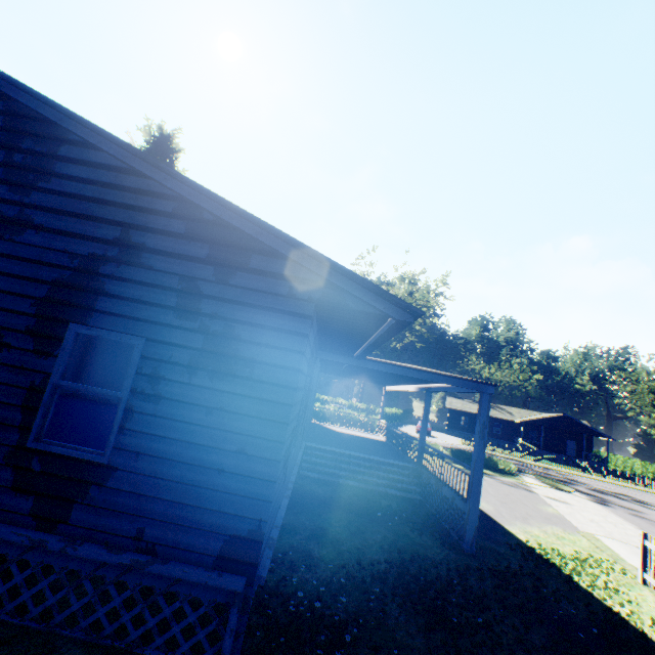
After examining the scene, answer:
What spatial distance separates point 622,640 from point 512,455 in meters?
39.4

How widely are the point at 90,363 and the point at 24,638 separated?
498 inches

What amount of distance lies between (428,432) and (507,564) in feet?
121

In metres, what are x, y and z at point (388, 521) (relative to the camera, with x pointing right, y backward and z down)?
(1.76, -9.48, 5.61)

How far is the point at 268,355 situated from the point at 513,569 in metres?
8.50

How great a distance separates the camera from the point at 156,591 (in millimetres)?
3889

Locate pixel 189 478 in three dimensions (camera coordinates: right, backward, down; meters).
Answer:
(-1.69, -4.03, 1.86)

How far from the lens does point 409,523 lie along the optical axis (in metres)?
9.67

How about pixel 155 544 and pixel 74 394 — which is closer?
pixel 155 544

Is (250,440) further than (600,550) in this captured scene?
No

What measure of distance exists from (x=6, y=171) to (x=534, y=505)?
68.9 feet

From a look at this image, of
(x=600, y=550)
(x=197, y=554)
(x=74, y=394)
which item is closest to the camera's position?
(x=197, y=554)

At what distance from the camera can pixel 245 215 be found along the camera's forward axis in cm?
402

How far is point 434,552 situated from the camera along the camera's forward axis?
805 cm

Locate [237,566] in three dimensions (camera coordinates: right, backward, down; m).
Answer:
(-1.06, -3.86, 2.82)

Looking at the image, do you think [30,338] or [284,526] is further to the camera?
[284,526]

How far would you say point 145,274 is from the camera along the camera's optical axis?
177 inches

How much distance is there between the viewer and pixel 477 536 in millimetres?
9727

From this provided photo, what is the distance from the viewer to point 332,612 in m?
4.99

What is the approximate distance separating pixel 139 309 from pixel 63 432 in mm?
6438

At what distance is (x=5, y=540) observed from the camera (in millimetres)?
3961

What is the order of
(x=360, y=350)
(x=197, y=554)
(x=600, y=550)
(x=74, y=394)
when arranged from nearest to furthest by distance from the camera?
(x=197, y=554) → (x=360, y=350) → (x=600, y=550) → (x=74, y=394)

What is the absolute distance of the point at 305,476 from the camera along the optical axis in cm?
1236
